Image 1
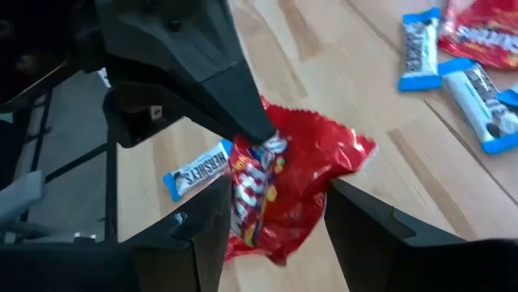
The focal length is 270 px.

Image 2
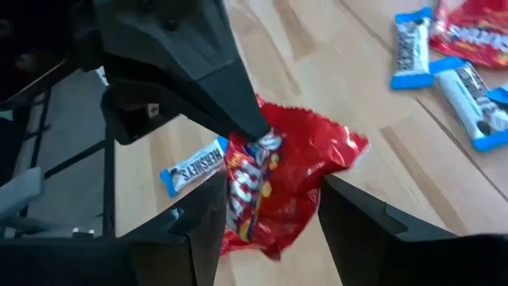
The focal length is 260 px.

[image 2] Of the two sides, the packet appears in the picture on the right.
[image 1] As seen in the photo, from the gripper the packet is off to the right.
